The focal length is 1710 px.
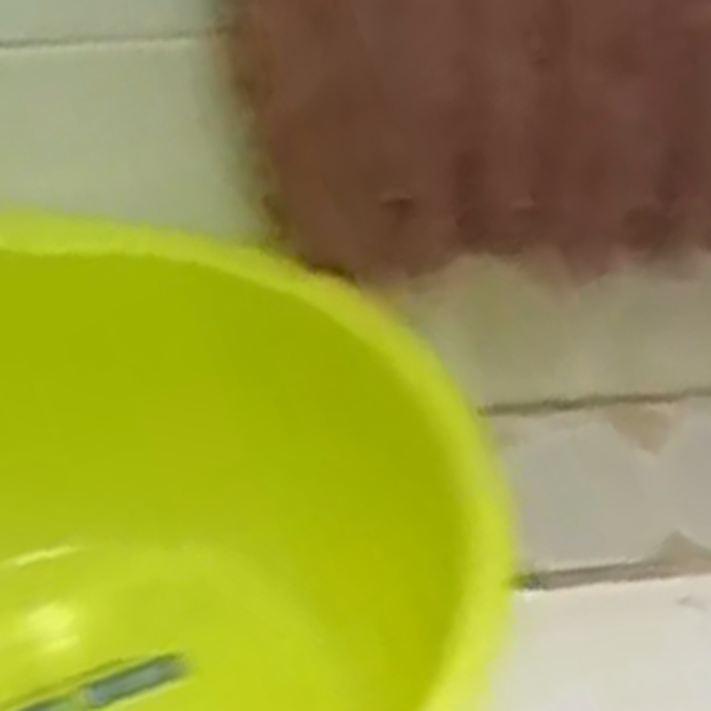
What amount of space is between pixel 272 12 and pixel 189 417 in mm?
213

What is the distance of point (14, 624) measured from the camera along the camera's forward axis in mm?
879

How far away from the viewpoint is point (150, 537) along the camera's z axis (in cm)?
87.3

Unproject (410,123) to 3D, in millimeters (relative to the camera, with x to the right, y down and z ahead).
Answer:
(25, -105, 775)

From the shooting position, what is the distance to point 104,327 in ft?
2.753

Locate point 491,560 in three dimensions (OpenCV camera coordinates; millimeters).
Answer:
(61, 91, 758)

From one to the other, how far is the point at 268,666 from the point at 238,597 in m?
0.039

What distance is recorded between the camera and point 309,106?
777 mm

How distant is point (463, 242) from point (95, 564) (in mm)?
249

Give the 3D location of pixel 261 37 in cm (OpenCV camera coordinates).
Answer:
(-4.1, -14.1, 76.6)

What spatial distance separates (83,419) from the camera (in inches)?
33.58

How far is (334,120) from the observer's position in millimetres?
777

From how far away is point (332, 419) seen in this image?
841mm

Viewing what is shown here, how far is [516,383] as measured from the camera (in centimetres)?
98.1

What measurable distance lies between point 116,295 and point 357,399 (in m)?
0.126

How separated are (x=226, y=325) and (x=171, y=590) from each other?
14.3 centimetres

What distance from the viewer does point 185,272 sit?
833 millimetres
